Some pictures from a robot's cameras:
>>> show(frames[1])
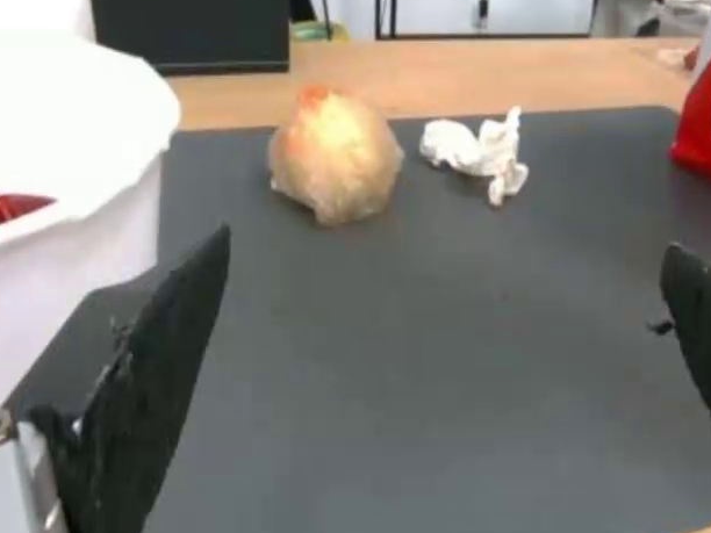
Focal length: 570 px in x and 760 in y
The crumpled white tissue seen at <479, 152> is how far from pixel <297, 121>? 0.134 m
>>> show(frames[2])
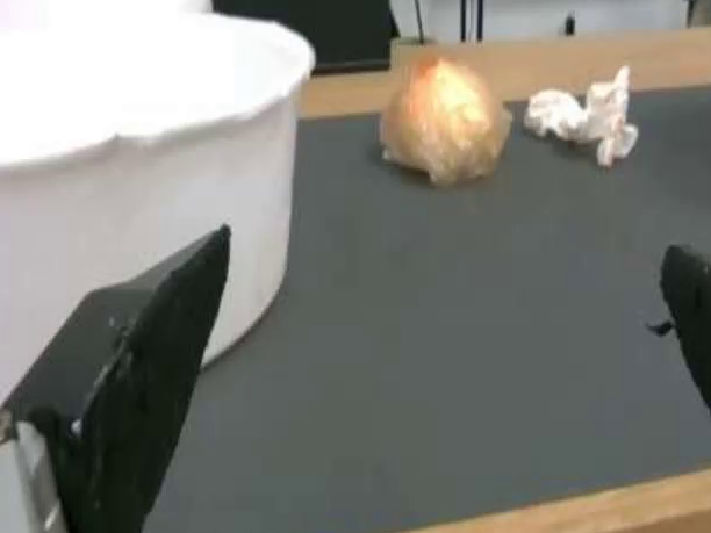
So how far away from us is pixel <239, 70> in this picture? 0.345 m
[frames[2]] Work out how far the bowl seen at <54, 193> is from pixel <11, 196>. 0.012 m
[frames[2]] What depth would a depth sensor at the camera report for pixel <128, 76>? 0.366 m
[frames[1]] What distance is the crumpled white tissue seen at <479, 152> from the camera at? 0.416 m
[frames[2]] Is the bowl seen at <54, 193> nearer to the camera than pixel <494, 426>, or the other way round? The bowl seen at <54, 193>
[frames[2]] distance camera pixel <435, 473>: 0.208 m
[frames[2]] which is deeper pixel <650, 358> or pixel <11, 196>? Pixel <650, 358>
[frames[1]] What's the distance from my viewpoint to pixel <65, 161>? 0.329 m
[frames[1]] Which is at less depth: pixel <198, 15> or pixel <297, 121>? Pixel <297, 121>
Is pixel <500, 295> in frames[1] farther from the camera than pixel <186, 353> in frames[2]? Yes
